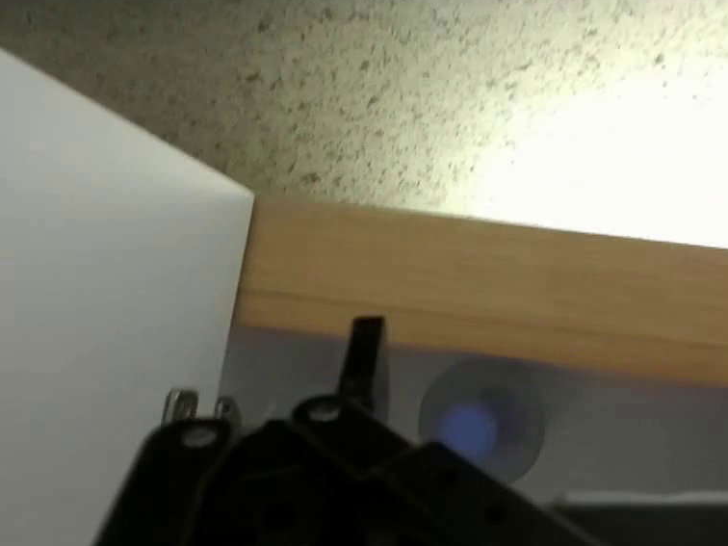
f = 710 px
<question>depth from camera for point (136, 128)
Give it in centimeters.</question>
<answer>28 cm.</answer>
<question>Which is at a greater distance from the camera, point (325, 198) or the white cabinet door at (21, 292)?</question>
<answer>Point (325, 198), it's more distant.</answer>
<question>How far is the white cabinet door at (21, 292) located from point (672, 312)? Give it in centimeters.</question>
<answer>approx 28 cm</answer>
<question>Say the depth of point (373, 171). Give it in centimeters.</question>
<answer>About 67 cm from the camera.</answer>
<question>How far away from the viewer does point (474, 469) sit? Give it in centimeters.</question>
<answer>Depth: 9 cm.</answer>
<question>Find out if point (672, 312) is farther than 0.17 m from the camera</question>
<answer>Yep</answer>
